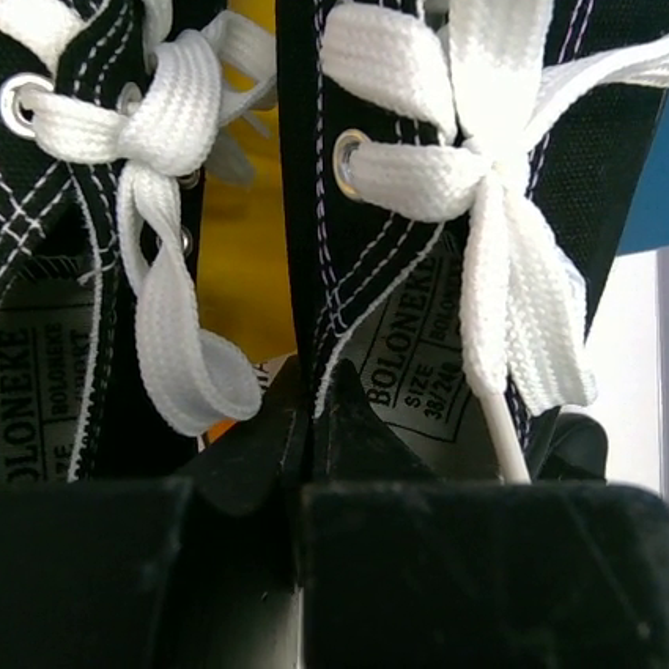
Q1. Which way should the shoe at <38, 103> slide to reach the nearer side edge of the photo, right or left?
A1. left

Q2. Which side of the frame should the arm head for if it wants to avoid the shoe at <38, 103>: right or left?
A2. right

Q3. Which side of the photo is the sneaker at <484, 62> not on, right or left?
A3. left

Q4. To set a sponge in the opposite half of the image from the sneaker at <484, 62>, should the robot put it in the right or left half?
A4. left

